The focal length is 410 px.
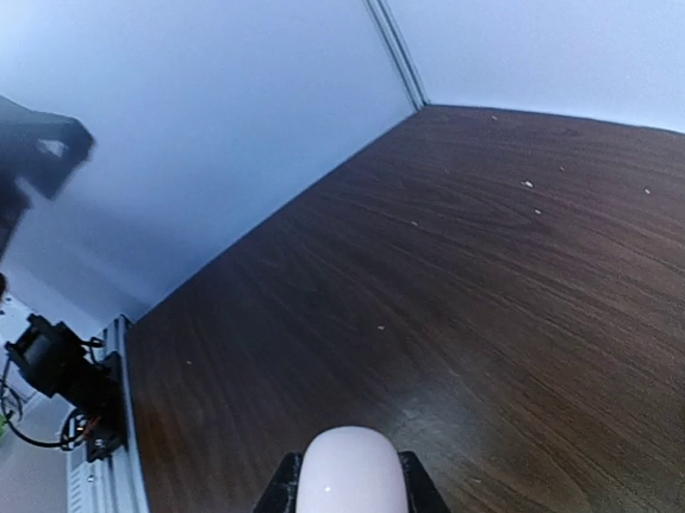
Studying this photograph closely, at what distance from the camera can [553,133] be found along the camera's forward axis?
481mm

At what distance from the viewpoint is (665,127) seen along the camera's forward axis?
391 millimetres

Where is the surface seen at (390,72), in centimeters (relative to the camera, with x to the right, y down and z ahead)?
(9.7, -37.4, 76.0)

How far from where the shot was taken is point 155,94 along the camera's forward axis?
0.56m

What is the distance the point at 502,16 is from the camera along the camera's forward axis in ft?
1.65

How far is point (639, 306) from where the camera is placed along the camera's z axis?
0.25 meters

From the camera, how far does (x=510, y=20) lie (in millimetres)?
497

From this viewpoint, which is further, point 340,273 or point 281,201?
point 281,201

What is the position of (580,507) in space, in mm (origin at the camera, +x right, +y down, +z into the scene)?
(138, 146, 175)

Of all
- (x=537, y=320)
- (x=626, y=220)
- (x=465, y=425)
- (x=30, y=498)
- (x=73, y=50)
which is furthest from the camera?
(x=73, y=50)

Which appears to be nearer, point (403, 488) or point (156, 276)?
point (403, 488)

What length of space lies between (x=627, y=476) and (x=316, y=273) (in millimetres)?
382

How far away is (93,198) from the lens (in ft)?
1.83

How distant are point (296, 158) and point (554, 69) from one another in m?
0.46

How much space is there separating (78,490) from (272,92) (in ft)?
2.19

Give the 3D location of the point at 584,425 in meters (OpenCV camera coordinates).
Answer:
(0.155, 0.109, 0.212)

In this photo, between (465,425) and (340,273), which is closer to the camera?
(465,425)

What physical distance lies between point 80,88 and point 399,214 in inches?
20.35

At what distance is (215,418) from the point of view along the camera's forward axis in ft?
1.19

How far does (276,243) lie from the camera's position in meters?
0.58

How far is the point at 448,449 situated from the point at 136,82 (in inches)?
25.03

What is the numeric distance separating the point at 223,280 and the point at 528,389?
0.44 meters

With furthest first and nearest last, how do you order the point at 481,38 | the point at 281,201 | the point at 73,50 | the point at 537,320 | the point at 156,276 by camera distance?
the point at 281,201, the point at 156,276, the point at 481,38, the point at 73,50, the point at 537,320
